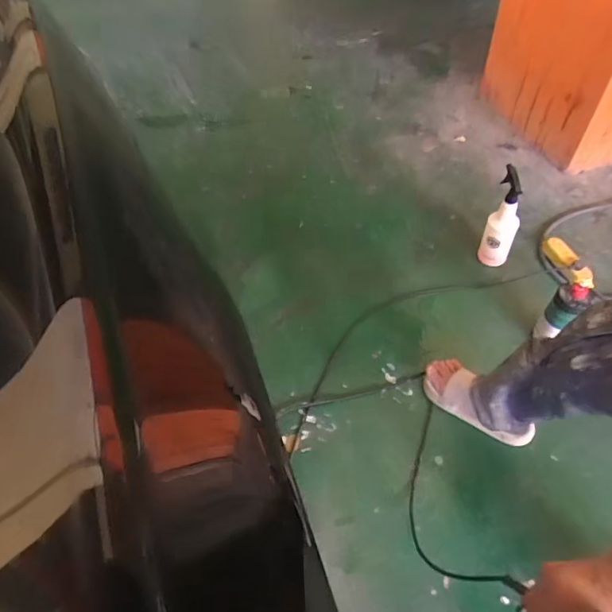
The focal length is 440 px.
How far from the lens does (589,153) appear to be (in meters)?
1.53

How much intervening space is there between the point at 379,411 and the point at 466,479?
0.818ft

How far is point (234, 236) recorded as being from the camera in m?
1.47

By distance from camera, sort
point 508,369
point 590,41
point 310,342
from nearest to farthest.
1. point 508,369
2. point 310,342
3. point 590,41

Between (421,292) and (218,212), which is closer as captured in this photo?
(421,292)

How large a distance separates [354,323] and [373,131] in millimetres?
832

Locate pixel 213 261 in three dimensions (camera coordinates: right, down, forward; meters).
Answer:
(-0.291, -0.141, 1.394)

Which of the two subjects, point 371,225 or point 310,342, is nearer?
point 310,342

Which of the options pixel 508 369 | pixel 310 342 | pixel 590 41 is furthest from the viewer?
pixel 590 41

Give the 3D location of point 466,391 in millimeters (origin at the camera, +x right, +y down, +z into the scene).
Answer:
(386, 206, 1067)

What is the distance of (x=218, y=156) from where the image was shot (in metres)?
1.71

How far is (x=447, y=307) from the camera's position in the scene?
128.0 cm

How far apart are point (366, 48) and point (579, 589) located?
2.44m

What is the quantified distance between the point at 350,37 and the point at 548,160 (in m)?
1.18

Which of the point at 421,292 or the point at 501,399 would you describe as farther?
the point at 421,292

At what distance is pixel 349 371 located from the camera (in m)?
1.18

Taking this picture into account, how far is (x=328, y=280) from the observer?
142.5 cm

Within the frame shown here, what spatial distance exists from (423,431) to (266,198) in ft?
3.15

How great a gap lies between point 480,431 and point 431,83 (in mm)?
1661

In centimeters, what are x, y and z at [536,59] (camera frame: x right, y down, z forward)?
(81.4, -87.3, 156.7)

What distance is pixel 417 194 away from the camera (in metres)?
1.58

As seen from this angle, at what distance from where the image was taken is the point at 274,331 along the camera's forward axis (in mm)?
1263

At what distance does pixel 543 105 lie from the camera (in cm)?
158.1
